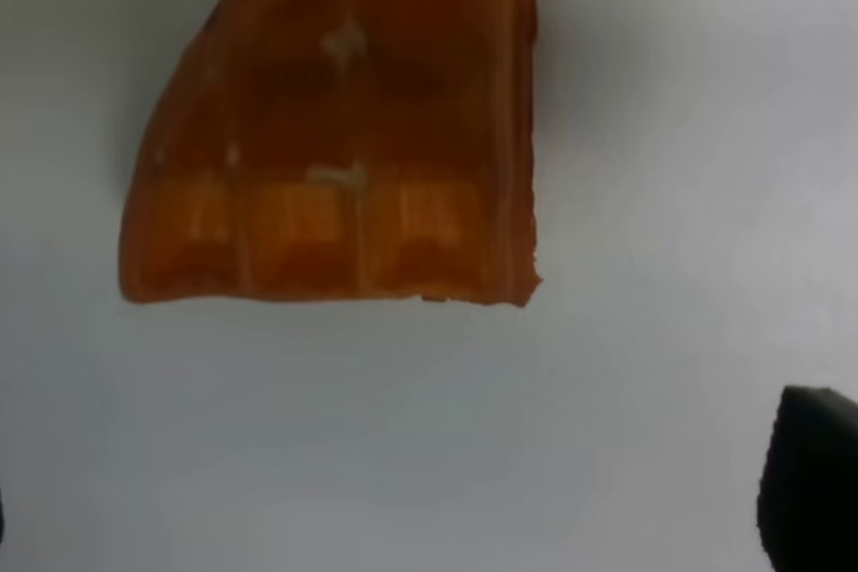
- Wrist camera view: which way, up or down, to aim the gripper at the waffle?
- up
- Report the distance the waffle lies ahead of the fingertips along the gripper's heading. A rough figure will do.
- 6 cm
